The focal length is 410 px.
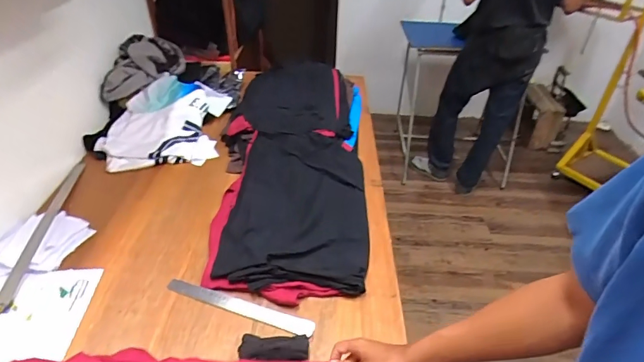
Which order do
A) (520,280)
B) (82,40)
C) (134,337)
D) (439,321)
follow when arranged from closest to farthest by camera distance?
1. (134,337)
2. (82,40)
3. (439,321)
4. (520,280)

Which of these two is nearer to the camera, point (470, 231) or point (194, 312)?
point (194, 312)

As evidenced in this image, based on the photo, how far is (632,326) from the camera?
300 mm

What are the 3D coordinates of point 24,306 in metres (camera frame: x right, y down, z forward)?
(-0.590, 0.249, 0.817)

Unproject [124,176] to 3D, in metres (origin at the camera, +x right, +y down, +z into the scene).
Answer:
(-0.555, -0.012, 1.159)

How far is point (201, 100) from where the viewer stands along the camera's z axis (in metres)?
1.41

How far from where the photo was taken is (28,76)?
1.21 meters

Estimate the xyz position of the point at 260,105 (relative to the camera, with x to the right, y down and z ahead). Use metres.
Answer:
(-0.194, -0.238, 1.293)

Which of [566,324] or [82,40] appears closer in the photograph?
[566,324]

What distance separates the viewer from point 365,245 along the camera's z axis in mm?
982

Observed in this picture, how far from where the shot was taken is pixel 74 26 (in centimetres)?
127.7

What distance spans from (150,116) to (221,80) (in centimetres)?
39.4

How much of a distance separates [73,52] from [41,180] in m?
0.41

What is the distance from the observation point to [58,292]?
843 mm

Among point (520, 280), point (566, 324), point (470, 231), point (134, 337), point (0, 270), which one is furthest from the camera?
point (470, 231)

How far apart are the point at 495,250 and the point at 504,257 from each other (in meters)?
0.06

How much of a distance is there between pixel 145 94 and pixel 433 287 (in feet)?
4.77

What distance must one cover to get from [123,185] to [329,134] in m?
0.61

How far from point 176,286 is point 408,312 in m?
1.18

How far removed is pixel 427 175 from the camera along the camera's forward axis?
8.558ft

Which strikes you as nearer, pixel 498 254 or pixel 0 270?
pixel 0 270

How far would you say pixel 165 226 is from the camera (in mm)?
1042

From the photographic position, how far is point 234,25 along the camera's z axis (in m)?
1.73
